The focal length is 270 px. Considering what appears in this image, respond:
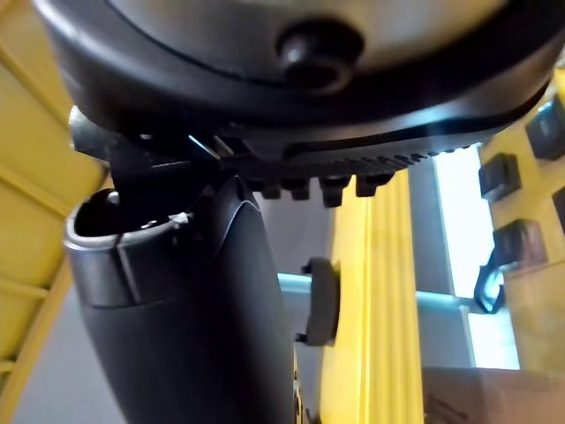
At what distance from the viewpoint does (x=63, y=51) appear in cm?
5.4

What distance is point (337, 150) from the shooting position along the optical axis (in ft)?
0.235

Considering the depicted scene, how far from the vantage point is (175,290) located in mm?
62

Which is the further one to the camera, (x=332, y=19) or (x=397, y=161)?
(x=397, y=161)

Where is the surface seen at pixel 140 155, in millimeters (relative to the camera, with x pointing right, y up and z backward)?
(-39, 16, -70)

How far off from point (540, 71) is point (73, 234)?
0.365 ft

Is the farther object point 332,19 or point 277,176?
point 277,176

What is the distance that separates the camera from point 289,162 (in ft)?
0.249

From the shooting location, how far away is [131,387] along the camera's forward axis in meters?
0.066

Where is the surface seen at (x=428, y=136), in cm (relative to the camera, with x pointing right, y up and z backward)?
(3.6, 2.0, -6.8)

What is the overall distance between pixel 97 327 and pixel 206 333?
27 millimetres

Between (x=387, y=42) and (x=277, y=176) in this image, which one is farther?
(x=277, y=176)

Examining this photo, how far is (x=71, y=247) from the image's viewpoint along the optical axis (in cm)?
6.2

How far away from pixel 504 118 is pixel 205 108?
0.074 meters

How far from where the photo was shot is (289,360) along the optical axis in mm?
96

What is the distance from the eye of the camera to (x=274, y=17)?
0.048 meters

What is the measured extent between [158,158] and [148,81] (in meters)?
0.021

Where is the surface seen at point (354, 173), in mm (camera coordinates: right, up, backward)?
(22, 14, -86)

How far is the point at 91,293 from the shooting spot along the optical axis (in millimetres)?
62

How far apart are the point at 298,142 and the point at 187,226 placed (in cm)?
3.3
